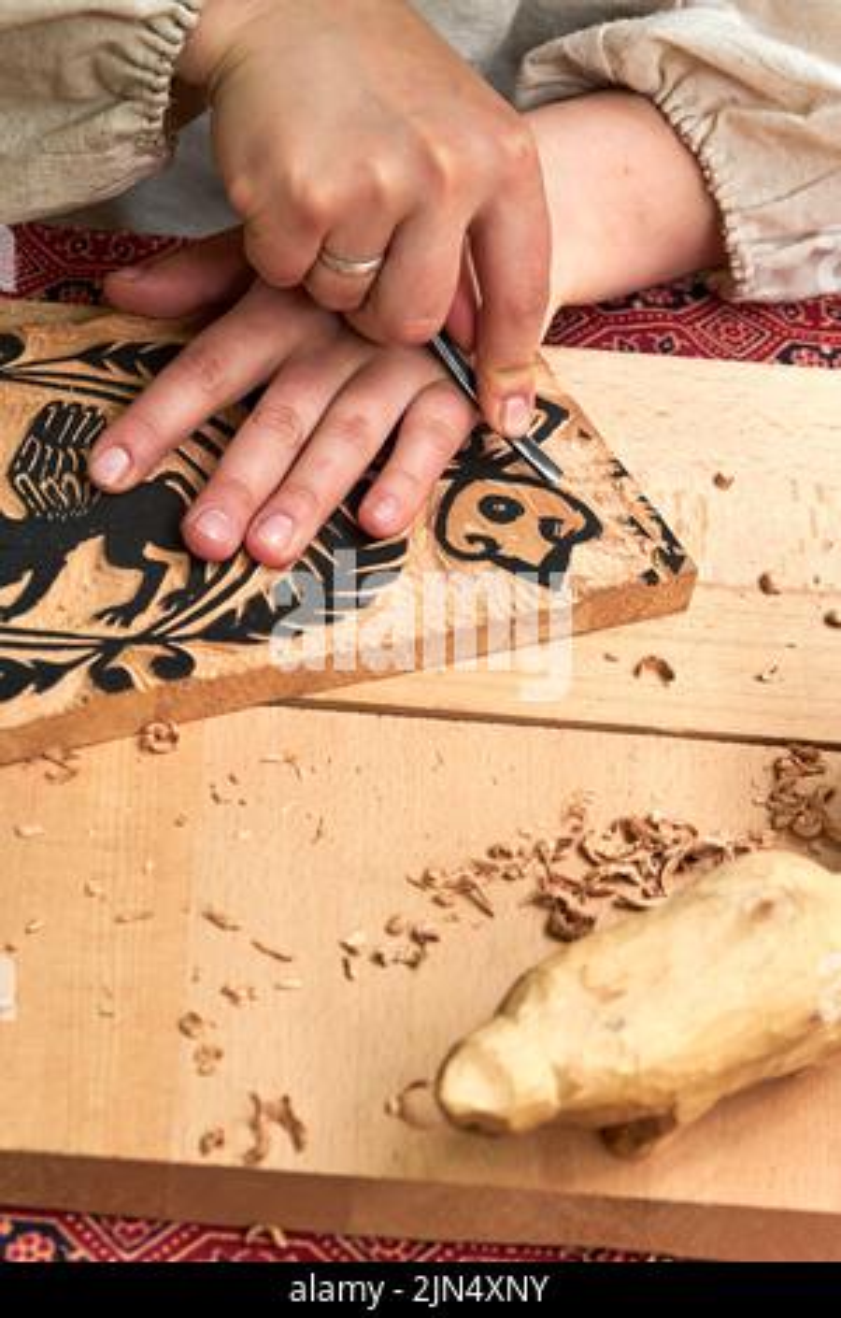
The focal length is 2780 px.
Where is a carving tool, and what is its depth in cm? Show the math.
Pixel: (472, 393)
Opposite edges: (433, 340), (559, 486)
Apparent span = sqrt((559 - 433)^2 + (486 - 340)^2) = 193 px
Physical span ≈ 8.0 cm
Depth = focal length * physical span / apparent span = 2780 * 8.0 / 193 = 115.2 cm
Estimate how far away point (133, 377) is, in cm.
115.2
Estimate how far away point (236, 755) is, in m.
1.031
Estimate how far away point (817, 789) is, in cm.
104.4
